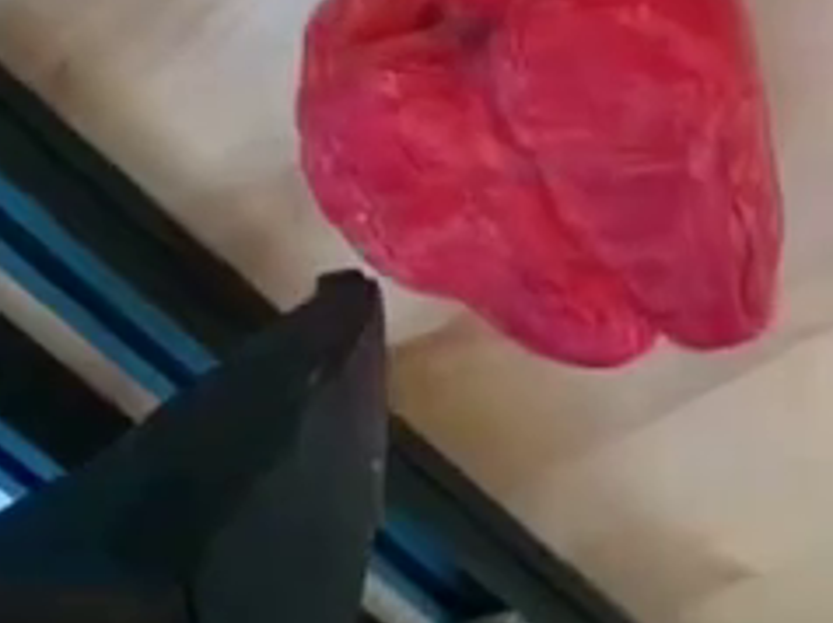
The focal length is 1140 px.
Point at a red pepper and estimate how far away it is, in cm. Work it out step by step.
Position in the image: (530, 113)
Opposite edges: (301, 156), (754, 65)
Size in pixels = sqrt((754 - 301)^2 + (156 - 65)^2) = 462 px
Physical size: about 5.4 cm
Distance = focal length * physical size / size in pixels = 1140 * 5.4 / 462 = 13.3 cm
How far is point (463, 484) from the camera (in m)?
0.233
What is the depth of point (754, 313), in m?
0.144
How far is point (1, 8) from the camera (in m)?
0.203
